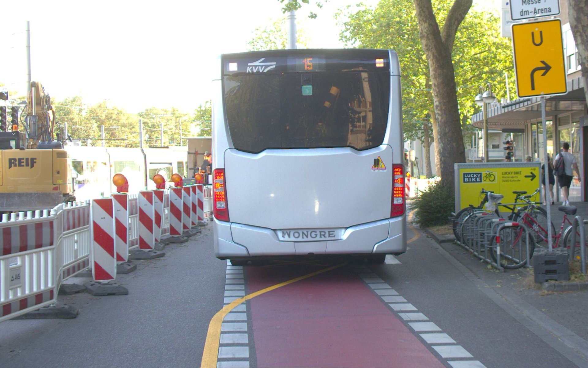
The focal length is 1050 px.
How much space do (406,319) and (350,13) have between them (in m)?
55.5

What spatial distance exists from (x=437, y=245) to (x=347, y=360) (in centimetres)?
1255

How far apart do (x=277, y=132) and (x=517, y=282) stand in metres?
3.58

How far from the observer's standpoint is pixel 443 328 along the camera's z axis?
33.1ft

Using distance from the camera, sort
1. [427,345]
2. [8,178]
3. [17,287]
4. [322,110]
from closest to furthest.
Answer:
[427,345]
[17,287]
[322,110]
[8,178]

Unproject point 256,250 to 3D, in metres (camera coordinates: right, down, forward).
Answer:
(-0.44, 0.87, 13.11)

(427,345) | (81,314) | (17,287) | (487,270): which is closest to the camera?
(427,345)

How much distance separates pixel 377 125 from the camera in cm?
1306

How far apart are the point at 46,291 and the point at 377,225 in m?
4.43

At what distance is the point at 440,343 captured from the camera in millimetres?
9209

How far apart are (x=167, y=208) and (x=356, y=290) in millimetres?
8085

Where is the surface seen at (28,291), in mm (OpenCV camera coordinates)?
(-2530, 1055, 10054)

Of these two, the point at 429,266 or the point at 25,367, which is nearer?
the point at 25,367

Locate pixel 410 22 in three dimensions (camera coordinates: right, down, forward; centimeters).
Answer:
(670, -887, 5943)

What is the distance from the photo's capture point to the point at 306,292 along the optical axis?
42.7 ft

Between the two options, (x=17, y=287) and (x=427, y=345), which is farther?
(x=17, y=287)

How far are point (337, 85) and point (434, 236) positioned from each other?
37.4 feet

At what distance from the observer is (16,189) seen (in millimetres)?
31657

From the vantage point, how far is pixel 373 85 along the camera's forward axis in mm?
13112

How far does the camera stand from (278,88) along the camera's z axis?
13.1 metres

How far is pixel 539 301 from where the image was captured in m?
12.3

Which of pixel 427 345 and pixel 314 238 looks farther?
pixel 314 238

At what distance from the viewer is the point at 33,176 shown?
3158 cm
